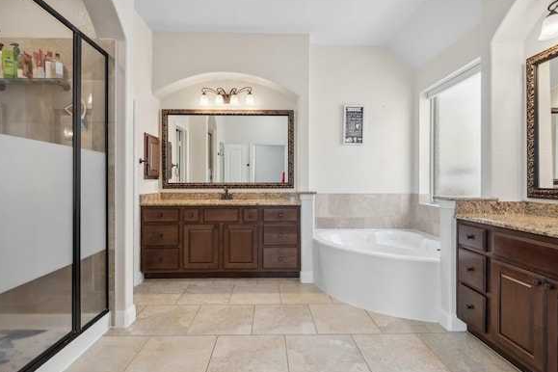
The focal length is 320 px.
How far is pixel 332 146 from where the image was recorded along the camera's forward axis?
4202 mm

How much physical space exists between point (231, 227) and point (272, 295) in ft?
2.90

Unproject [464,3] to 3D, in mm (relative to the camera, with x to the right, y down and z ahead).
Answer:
(1610, -1590, 2883)

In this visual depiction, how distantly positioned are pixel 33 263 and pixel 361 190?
3503mm

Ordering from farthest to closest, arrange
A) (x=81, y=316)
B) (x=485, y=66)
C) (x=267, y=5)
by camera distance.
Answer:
(x=267, y=5)
(x=485, y=66)
(x=81, y=316)

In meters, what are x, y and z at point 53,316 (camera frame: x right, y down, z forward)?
(-1.33, 0.77, 1.87)

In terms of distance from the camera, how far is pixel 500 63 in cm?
252

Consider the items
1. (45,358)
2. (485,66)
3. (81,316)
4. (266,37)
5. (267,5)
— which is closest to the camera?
(45,358)

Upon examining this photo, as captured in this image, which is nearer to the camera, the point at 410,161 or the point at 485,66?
the point at 485,66

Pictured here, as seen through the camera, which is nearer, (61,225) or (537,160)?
(61,225)

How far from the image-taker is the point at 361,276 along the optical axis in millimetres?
2897

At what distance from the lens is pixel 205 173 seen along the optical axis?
4.13 meters

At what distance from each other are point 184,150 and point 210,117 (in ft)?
1.80

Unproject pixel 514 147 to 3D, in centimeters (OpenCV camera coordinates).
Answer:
(180, -29, 253)

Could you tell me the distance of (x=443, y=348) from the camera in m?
2.16

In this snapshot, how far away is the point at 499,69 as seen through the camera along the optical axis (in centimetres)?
253

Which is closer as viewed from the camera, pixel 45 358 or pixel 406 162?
pixel 45 358

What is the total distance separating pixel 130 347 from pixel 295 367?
3.64ft

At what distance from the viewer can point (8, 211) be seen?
1504 mm

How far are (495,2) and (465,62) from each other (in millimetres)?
755

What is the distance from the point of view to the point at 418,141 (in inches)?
161

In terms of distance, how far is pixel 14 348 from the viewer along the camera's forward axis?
5.18 ft

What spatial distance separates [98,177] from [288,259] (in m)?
2.14
